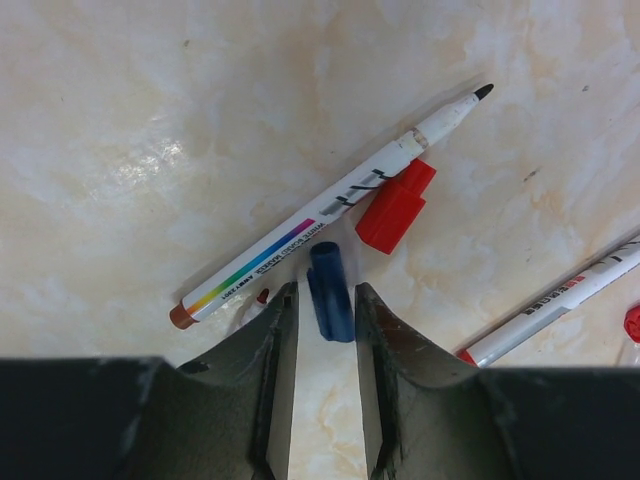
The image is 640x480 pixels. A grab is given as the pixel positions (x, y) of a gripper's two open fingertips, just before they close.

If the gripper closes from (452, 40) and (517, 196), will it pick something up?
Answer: No

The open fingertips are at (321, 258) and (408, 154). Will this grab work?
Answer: No

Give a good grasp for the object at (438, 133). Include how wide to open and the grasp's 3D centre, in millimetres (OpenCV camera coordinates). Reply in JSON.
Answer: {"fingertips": [[276, 145], [402, 285]], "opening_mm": 74, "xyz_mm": [8, -6, 141]}

